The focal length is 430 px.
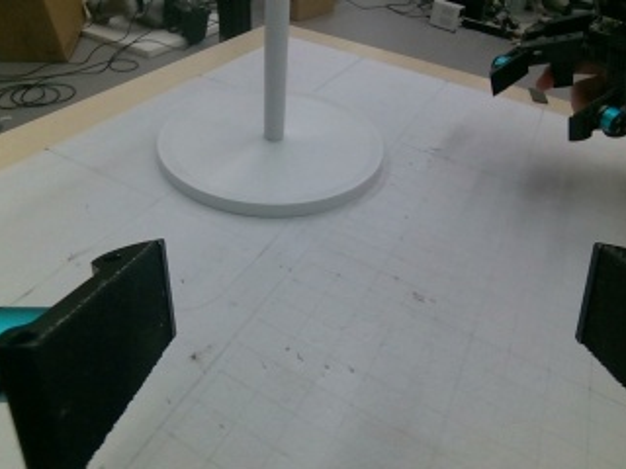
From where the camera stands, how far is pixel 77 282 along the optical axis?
0.890 ft

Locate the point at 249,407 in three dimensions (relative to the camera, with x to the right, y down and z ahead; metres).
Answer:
(-0.032, 0.089, 0.219)

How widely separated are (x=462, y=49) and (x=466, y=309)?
8.822 feet

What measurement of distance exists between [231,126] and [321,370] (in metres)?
0.263

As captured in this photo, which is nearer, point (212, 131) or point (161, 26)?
point (212, 131)

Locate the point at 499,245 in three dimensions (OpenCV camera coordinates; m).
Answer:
(0.147, 0.008, 0.327)

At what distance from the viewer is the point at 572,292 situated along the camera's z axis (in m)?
0.295

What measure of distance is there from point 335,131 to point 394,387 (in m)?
0.265

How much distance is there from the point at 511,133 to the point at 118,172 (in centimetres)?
40.7

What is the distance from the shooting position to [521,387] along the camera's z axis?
0.778 feet

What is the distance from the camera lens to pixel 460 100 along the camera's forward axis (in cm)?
52.4

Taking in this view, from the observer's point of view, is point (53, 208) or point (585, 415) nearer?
point (585, 415)

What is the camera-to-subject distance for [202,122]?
0.410m

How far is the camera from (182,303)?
265 millimetres

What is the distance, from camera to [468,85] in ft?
1.925

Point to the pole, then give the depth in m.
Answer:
(276, 63), 0.347 m

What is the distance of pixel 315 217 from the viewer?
1.099 feet

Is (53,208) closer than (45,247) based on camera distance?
No
